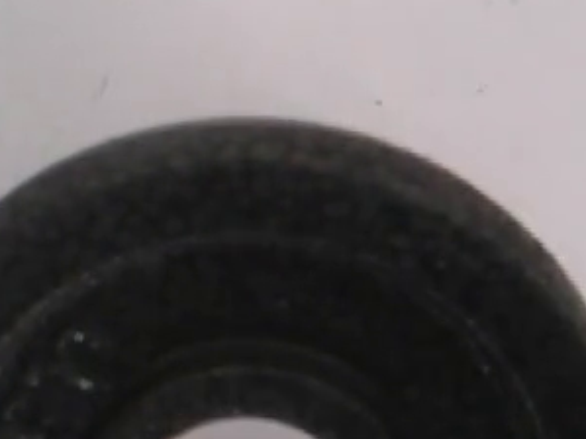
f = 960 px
What distance is the point at (357, 204) from the camera at?
Options: 20.5 cm | 14.4 cm | 29.2 cm | 10.1 cm
10.1 cm
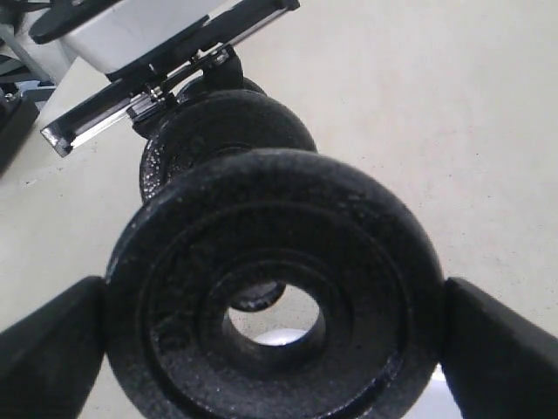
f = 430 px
What distance is the small black round weight plate @ (293, 231) from the camera at?
Options: 5.1 cm | 1.6 cm | 2.8 cm | 9.1 cm
9.1 cm
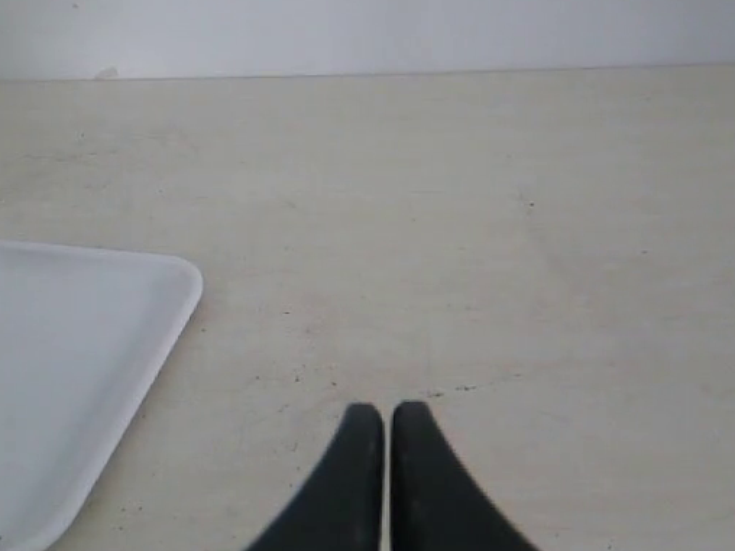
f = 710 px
What distance is the tray @ (36, 379) from the camera at?
Options: 119.8 cm | 35.8 cm | 53.6 cm | 80.1 cm
35.8 cm
